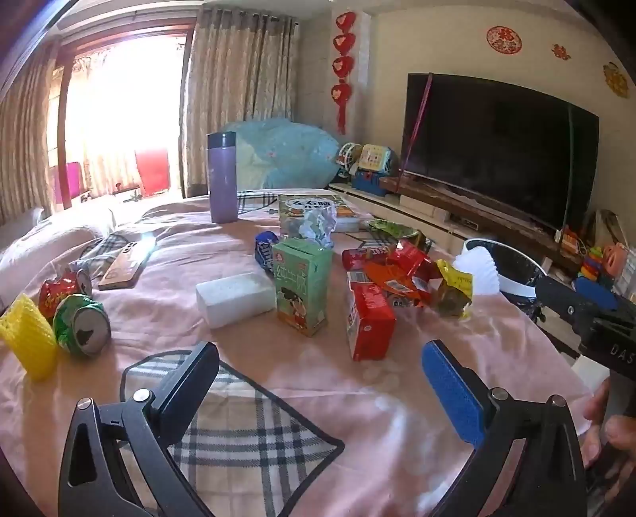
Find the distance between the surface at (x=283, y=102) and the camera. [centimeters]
About 218.3 cm
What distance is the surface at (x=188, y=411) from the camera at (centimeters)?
About 7.3 cm
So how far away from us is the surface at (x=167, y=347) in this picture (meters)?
About 0.234 m
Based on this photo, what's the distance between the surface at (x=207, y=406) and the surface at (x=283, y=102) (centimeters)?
About 282.3 cm
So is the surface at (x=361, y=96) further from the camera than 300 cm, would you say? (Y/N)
N
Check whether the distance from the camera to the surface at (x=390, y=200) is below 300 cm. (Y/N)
Y
